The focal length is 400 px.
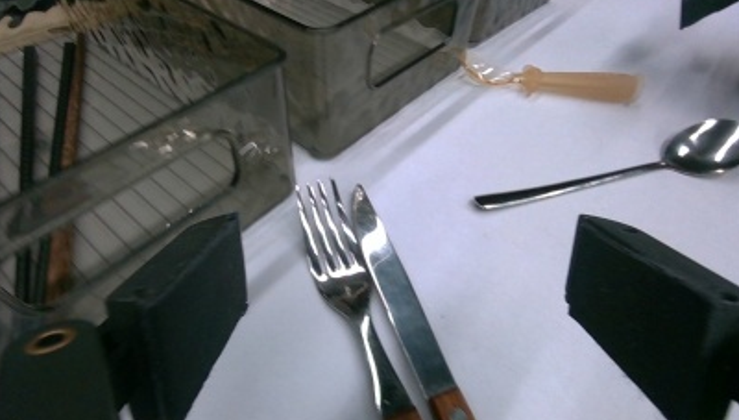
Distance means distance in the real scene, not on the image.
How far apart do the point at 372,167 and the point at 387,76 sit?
53 millimetres

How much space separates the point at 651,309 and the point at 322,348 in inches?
4.73

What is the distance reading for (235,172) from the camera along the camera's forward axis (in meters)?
0.17

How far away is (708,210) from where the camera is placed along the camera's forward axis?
224 mm

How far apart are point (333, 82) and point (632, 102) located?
0.747 ft

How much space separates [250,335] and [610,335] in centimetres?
13.0

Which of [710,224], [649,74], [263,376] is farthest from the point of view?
[649,74]

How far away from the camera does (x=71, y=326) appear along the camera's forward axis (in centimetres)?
6.1

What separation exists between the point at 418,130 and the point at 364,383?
0.15m

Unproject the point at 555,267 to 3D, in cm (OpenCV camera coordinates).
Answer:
(9.0, 2.8, 19.3)

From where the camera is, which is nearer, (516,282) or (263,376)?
(263,376)

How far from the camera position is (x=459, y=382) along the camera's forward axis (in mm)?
157

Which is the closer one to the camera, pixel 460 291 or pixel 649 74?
pixel 460 291

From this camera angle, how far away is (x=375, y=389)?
0.15 meters

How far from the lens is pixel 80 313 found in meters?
0.14

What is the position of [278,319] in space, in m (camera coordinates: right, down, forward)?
(-0.038, 0.046, 0.169)

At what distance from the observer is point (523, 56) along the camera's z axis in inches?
12.53

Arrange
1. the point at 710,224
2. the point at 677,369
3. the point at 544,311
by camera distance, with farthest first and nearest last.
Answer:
the point at 710,224
the point at 544,311
the point at 677,369

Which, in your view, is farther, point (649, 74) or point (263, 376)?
point (649, 74)

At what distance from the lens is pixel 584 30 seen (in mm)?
352

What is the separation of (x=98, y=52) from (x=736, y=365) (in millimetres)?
361

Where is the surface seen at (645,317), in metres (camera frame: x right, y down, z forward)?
(0.051, 0.020, 0.074)

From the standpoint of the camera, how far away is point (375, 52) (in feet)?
0.67
